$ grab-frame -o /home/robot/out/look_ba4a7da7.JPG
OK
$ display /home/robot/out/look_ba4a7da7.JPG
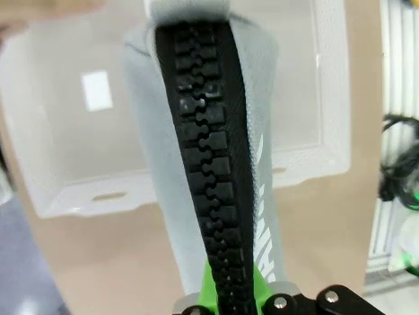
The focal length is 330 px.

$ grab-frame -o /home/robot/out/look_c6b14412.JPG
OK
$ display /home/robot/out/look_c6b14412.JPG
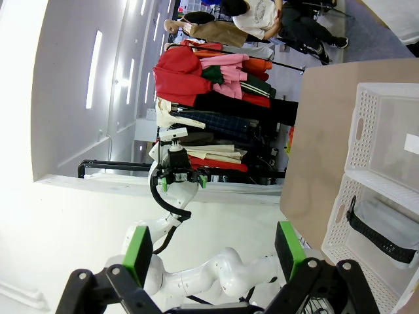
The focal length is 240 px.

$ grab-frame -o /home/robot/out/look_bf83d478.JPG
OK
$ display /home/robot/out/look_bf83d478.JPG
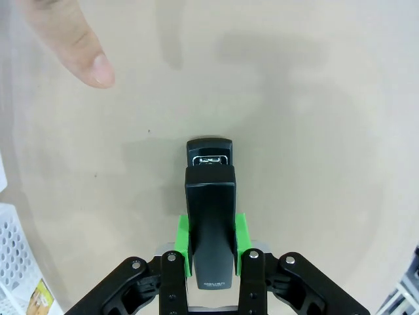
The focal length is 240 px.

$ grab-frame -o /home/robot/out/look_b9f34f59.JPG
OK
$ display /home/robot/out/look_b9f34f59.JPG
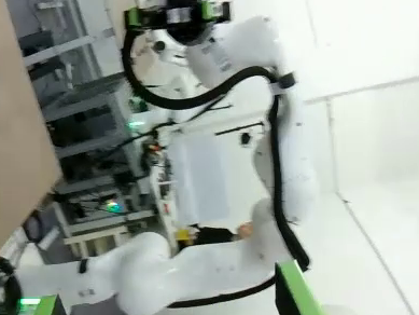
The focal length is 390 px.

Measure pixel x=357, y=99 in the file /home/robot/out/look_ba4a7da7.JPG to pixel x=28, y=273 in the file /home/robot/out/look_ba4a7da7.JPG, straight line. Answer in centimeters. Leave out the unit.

158.0

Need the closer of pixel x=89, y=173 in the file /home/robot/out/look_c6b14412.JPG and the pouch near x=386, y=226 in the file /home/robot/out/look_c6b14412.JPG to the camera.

pouch near x=386, y=226 in the file /home/robot/out/look_c6b14412.JPG

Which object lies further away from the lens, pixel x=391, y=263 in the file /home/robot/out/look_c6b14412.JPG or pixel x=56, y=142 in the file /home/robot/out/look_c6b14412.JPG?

pixel x=56, y=142 in the file /home/robot/out/look_c6b14412.JPG

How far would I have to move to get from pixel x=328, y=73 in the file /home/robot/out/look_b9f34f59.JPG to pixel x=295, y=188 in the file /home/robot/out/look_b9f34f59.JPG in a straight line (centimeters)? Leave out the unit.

310.9

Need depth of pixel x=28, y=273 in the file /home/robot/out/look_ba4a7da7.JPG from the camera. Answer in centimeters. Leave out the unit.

136.2

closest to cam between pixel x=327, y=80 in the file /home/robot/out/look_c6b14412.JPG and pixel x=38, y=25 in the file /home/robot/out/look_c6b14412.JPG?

pixel x=327, y=80 in the file /home/robot/out/look_c6b14412.JPG

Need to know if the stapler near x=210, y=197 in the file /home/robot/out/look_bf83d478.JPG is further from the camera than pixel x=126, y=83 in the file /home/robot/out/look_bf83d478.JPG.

No

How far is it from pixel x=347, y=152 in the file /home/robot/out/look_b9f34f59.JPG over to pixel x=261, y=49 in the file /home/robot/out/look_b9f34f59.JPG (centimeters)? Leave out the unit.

351.8

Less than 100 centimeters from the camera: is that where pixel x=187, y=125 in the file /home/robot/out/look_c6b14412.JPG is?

No

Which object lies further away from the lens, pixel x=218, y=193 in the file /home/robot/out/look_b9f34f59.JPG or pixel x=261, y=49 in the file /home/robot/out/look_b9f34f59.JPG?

pixel x=218, y=193 in the file /home/robot/out/look_b9f34f59.JPG

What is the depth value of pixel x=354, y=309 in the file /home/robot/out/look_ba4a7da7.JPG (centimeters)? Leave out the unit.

9.5

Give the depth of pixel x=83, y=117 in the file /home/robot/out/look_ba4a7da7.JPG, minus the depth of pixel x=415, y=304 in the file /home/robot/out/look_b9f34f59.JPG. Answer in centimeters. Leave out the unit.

-195.9

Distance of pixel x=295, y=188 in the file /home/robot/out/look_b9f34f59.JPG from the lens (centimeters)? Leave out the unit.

75.9

